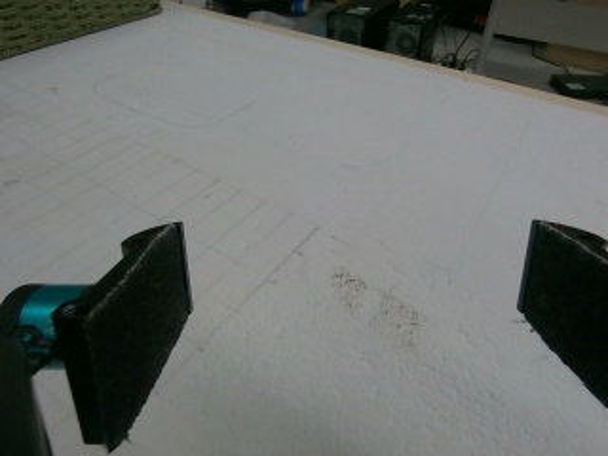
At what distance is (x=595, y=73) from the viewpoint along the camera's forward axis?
2083 millimetres

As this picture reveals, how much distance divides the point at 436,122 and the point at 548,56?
248.5 centimetres

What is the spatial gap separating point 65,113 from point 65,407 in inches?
10.26

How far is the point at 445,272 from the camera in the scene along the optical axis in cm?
21.3

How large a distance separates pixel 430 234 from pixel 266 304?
0.10 meters

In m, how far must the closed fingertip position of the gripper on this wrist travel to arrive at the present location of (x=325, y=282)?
0.10

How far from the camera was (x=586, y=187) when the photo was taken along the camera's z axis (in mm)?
270

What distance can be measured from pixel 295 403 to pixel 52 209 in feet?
0.61

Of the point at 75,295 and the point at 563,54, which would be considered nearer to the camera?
the point at 75,295

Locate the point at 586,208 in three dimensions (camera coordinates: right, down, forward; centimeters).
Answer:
(17.7, -1.2, 25.4)

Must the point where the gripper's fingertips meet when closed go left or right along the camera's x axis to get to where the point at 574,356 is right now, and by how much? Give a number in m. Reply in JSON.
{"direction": "right", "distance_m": 0.043}

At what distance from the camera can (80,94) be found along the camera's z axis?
36.2 cm

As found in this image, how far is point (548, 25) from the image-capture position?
5.218 feet

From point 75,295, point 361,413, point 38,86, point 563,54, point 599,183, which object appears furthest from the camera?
point 563,54

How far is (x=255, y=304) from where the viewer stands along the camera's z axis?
0.20 m

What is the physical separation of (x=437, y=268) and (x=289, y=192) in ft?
0.33

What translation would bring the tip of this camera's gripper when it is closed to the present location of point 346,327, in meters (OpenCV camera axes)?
(0.009, 0.039, 0.075)

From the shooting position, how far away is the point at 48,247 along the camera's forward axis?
0.728 feet

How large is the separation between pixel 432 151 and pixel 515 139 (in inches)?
2.83

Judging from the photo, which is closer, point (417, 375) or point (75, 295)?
point (75, 295)

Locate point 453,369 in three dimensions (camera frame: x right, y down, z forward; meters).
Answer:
(0.063, 0.060, 0.172)

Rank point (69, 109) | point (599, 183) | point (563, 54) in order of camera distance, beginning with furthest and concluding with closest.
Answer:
point (563, 54) → point (69, 109) → point (599, 183)

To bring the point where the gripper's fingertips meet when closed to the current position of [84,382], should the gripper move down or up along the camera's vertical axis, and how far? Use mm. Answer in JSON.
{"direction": "down", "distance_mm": 18}

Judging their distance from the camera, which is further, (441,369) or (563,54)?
(563,54)

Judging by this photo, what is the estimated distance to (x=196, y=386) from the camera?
6.53 inches

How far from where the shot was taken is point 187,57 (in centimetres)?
42.9

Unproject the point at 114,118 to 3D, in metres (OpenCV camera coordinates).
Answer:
(-0.150, -0.087, 0.330)
